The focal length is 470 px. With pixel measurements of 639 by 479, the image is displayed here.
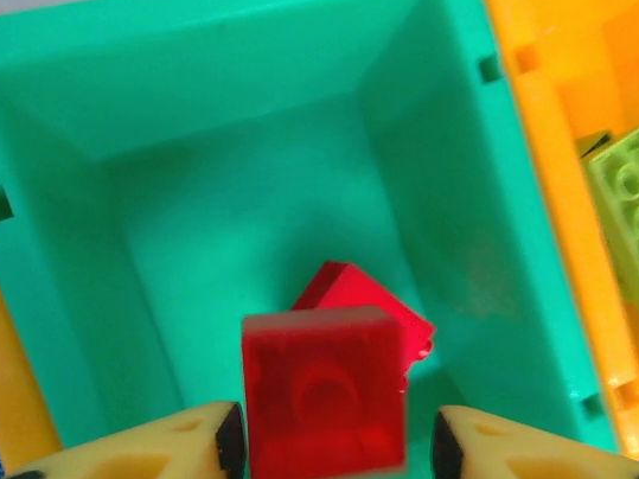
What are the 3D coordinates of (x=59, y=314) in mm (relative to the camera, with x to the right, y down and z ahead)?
(-51, 15, 93)

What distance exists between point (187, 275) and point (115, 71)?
8.0cm

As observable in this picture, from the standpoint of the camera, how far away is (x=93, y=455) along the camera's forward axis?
69 millimetres

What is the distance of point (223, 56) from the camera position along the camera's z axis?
0.118 meters

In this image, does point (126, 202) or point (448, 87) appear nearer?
point (448, 87)

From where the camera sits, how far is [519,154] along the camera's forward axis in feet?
0.370

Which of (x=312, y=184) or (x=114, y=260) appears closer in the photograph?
(x=114, y=260)

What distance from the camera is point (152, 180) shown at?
0.169m

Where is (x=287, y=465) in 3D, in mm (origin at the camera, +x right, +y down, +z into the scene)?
(-6, 41, 83)

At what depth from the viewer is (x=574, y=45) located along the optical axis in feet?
0.663

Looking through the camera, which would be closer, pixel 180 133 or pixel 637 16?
pixel 180 133

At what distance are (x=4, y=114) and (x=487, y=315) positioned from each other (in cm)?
13.3

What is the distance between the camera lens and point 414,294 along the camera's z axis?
0.187m

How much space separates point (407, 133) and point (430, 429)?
118 mm

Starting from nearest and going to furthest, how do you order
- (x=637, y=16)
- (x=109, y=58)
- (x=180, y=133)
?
1. (x=109, y=58)
2. (x=180, y=133)
3. (x=637, y=16)

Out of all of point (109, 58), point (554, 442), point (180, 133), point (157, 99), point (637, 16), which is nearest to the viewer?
point (554, 442)

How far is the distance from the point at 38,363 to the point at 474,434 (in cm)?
8.3

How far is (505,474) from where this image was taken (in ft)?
0.204

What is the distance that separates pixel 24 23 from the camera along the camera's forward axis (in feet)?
0.309

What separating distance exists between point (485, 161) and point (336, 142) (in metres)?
0.078

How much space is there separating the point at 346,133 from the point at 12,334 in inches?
5.13

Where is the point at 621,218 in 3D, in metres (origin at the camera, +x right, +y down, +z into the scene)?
(0.111, -0.008, 0.166)

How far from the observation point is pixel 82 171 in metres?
0.141
